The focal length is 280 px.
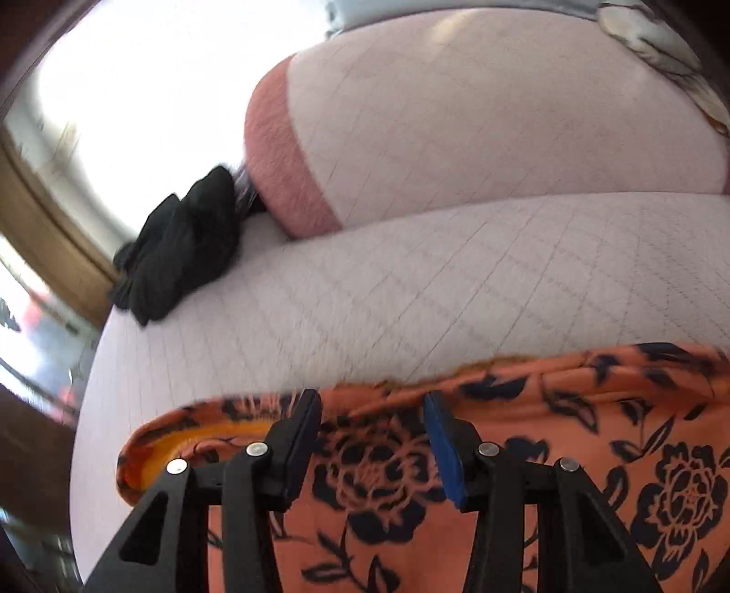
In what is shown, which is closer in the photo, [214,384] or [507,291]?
[507,291]

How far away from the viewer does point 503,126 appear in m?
0.186

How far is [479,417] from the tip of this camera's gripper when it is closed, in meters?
0.057

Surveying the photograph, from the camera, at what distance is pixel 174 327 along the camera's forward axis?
0.289 meters

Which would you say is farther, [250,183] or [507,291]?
[250,183]

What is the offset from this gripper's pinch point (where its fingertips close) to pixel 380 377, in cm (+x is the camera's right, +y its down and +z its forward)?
(0.6, -0.1, 4.4)

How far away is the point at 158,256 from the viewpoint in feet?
0.860

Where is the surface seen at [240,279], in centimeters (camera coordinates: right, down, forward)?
(-14.5, -4.7, 29.2)

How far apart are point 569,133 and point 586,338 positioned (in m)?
0.198

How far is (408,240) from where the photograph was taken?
0.781 ft

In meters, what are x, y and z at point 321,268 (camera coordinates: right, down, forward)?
(-0.044, -0.048, 0.256)

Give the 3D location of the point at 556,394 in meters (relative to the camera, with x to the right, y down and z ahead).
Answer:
(0.094, 0.037, 0.115)

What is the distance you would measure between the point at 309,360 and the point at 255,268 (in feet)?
0.508

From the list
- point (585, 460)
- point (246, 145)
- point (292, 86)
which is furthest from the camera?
point (246, 145)

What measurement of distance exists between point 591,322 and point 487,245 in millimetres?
102

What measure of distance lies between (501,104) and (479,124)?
0.031 meters

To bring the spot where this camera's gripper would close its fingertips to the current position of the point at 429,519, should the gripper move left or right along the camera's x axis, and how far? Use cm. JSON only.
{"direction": "right", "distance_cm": 2.5}

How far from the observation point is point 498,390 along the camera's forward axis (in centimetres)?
12.7

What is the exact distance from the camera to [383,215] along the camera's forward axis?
0.900ft

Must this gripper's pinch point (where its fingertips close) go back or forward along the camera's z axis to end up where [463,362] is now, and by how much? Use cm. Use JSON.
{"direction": "forward", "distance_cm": 3.0}

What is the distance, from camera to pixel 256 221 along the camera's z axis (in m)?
0.344

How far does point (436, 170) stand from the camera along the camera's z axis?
231 millimetres

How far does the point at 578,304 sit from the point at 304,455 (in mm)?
179

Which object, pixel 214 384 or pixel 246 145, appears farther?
pixel 246 145

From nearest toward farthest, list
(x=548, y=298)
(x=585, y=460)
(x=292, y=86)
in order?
(x=585, y=460)
(x=548, y=298)
(x=292, y=86)

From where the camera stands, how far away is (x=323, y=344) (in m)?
0.204

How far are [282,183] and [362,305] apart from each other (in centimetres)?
17.2
